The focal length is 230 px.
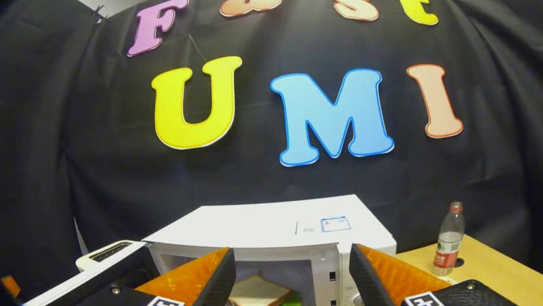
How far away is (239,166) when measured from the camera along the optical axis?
66.9 centimetres

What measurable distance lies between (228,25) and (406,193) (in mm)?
890

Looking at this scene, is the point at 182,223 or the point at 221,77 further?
the point at 221,77

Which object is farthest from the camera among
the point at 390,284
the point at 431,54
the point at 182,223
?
the point at 431,54

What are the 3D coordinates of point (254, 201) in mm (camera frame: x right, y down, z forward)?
(-52, 164, 662)

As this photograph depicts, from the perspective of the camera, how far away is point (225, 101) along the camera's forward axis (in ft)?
2.19

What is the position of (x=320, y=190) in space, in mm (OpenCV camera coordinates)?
(142, 126, 645)

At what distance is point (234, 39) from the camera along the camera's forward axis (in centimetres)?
68.1

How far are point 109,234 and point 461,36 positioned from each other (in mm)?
1757

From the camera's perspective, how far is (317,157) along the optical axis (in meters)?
0.65

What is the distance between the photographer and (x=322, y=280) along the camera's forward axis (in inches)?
11.31

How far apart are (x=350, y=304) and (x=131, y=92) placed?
949 millimetres

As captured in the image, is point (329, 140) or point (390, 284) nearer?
point (390, 284)

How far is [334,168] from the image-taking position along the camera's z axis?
25.30 inches

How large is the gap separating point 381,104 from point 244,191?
52.3 cm

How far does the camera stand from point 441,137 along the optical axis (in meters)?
0.60

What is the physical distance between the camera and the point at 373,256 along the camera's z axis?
11.9cm

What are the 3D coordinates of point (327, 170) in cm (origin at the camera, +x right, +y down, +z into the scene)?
(16.2, 5.7, 64.5)

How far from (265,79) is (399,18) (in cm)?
61.2

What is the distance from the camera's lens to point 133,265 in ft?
0.91

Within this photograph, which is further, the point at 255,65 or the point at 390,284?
the point at 255,65

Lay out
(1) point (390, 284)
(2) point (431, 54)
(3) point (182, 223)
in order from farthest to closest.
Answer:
(2) point (431, 54) > (3) point (182, 223) > (1) point (390, 284)

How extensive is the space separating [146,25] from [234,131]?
71.2 cm
